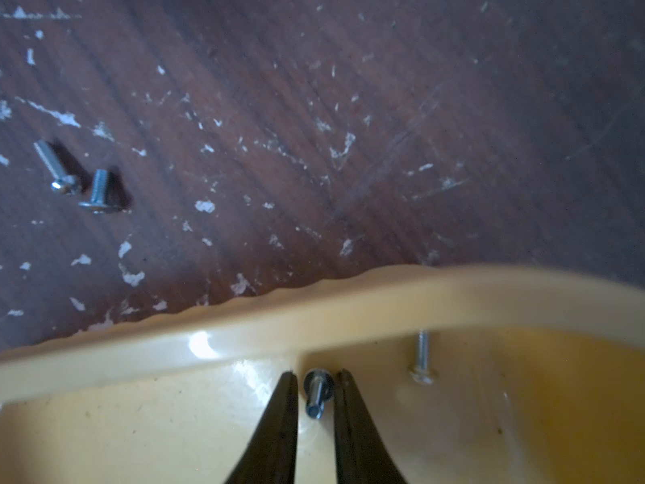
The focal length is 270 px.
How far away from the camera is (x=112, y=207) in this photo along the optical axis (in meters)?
0.100

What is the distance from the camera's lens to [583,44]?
0.279ft

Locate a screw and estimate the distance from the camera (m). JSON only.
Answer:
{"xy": [314, 397], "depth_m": 0.094}

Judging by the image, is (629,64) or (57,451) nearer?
(629,64)

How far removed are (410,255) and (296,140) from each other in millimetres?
55

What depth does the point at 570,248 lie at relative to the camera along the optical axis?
9.1 cm

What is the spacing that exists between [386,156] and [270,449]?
8.5cm

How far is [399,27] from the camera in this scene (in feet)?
0.292

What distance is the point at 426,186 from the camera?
9.3 cm

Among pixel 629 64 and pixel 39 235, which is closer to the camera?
pixel 629 64

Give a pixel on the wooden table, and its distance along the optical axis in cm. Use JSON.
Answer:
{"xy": [426, 125], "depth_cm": 9.1}

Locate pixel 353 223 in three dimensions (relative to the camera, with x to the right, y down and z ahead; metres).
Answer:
(0.011, -0.006, 0.096)

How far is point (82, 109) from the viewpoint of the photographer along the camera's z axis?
0.332ft

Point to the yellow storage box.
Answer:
[300,318]

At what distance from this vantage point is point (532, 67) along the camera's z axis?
0.285 feet

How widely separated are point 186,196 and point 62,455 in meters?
0.123

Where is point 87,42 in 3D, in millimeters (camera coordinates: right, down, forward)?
(-90, -71, 98)

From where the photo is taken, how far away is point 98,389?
0.110 metres

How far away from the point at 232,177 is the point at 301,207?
0.091 ft
